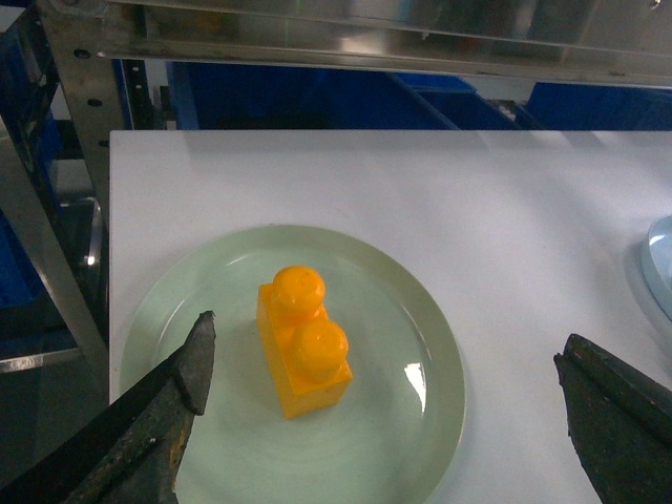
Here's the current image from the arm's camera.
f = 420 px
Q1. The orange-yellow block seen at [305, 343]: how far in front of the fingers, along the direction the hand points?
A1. 6.9 centimeters

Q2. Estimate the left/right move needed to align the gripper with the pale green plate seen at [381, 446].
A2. right 1.1 centimeters

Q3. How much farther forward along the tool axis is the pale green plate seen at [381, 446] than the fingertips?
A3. 6.7 centimeters

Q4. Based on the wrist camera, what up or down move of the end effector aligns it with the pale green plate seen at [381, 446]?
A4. down 12.9 centimeters

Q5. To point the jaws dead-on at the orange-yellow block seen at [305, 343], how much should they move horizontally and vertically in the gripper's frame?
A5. left 2.6 centimeters; down 5.8 centimeters

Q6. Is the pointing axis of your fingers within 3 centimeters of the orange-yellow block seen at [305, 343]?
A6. no

